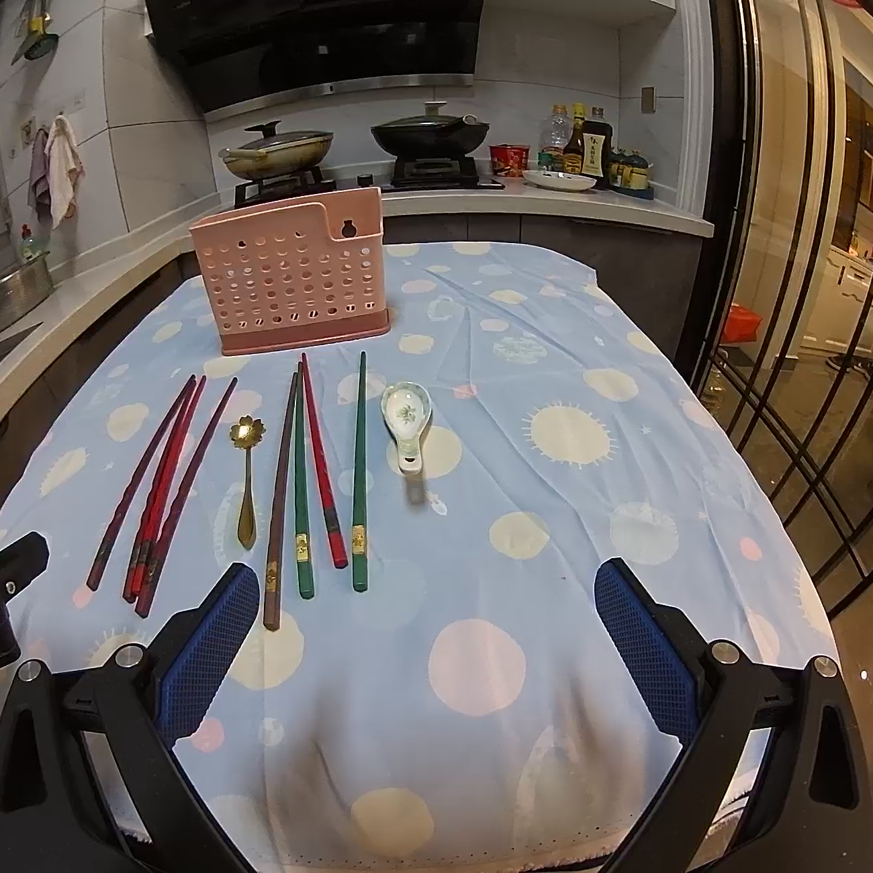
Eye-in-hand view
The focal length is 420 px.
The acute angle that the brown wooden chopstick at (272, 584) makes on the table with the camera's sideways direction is 81 degrees.
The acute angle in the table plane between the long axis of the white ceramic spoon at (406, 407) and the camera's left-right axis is 85 degrees.
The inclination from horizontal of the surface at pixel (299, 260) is 89 degrees.
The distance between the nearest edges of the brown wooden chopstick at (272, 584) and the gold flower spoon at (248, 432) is 9mm.
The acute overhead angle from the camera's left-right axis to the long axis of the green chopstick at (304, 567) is 75 degrees.
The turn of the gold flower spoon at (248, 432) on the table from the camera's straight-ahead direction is 14 degrees.
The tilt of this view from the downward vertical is 48 degrees.
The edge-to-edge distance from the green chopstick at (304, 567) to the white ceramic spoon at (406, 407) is 60mm.
